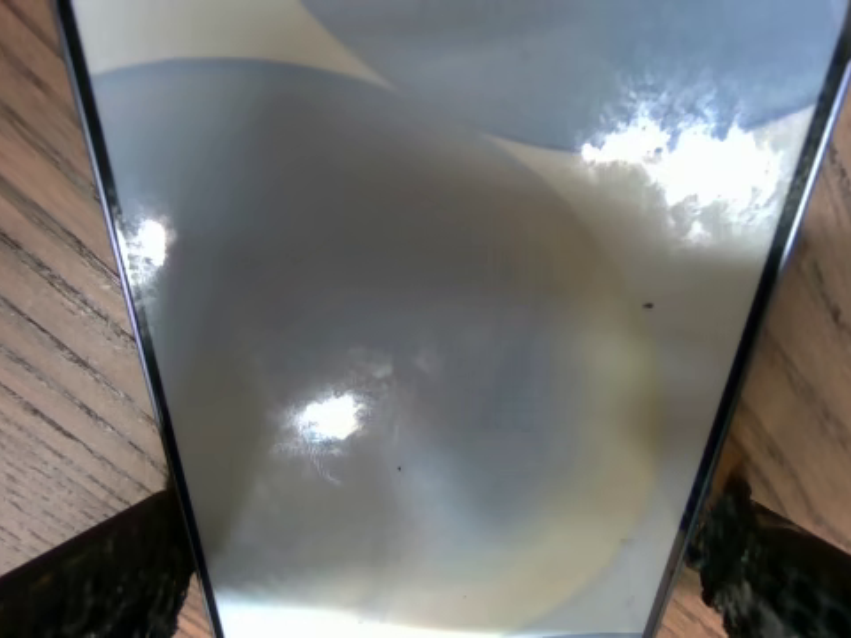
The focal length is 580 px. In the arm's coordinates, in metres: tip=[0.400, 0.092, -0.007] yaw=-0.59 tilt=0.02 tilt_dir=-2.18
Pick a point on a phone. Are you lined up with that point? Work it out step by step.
Phone: at (454, 201)
Where the gripper would land: (453, 523)
Offset right in the picture: about 0.000 m
Offset up in the picture: about 0.054 m
Picture right, in the arm's axes = (cos(yaw), sin(yaw)) = (cos(-0.59), sin(-0.59)) = (0.831, -0.556)
Picture up, in the arm's axes = (-sin(yaw), cos(yaw)) = (0.556, 0.831)
Move = offset right * picture right + offset up * picture up = 0.000 * (0.831, -0.556) + 0.054 * (0.556, 0.831) = (0.030, 0.045) m
Goal = tip + move = (0.400, 0.092) + (0.030, 0.045) = (0.430, 0.137) m
Length of the move = sqrt(0.030^2 + 0.045^2) = 0.054 m
Lined up (within 0.02 m)? 0.054 >= 0.02, so no
